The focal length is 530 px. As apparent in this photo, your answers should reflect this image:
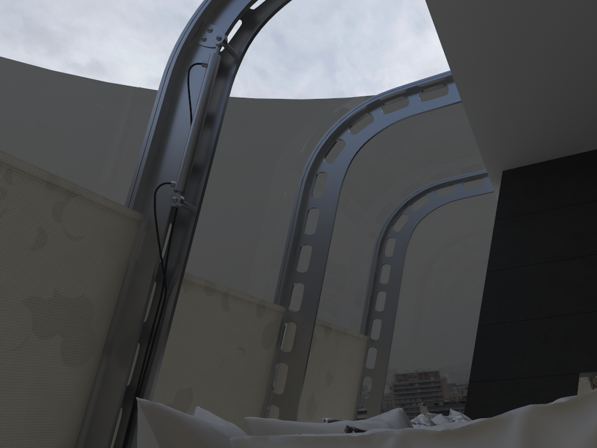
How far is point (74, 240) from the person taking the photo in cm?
226

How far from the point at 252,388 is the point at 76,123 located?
212cm

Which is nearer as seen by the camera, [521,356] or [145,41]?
[145,41]

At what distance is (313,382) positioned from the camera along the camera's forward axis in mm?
4442

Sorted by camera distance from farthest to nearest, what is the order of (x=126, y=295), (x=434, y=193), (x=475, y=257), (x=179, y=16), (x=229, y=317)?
(x=434, y=193) → (x=475, y=257) → (x=229, y=317) → (x=179, y=16) → (x=126, y=295)

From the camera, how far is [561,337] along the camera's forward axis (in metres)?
4.08

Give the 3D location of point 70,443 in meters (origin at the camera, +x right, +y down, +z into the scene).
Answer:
(-1.00, 0.96, 2.33)

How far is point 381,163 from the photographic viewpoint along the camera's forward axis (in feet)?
16.2

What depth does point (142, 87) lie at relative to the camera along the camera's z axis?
104 inches

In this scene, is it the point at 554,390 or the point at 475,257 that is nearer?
the point at 554,390

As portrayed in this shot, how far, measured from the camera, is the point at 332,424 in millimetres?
1499

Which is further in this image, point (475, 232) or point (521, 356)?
point (475, 232)

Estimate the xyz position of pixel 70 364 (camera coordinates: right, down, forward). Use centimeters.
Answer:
(-99, 61, 229)

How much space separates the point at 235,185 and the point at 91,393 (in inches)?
58.9

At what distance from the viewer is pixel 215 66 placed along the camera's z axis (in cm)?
267

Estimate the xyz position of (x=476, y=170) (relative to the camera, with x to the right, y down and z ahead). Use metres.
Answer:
(1.82, -0.54, 5.45)

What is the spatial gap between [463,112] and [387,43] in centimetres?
118

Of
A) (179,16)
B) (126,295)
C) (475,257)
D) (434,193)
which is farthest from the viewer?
(434,193)

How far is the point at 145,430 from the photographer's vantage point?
837mm

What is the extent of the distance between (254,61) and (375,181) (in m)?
2.19

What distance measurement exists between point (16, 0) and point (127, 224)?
40.1 inches

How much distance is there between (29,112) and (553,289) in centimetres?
385

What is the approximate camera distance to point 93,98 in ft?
7.81
